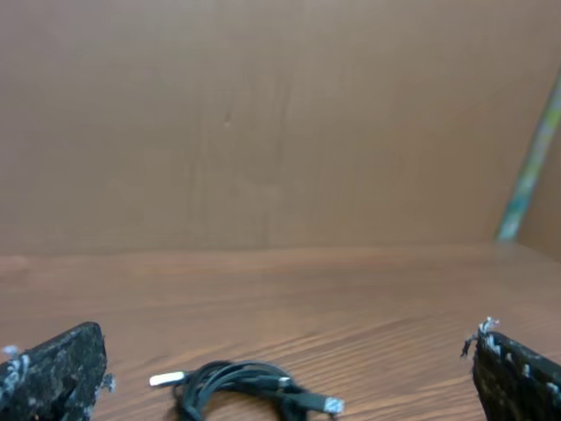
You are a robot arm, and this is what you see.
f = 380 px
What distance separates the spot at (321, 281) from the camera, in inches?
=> around 24.4 in
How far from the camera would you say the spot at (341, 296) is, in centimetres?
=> around 58.4 cm
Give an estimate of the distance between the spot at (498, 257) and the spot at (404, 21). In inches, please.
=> around 22.4 in
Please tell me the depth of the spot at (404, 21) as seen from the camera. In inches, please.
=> around 26.7 in
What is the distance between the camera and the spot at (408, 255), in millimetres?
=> around 792 mm
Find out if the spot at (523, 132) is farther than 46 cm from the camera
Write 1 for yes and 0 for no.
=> 1
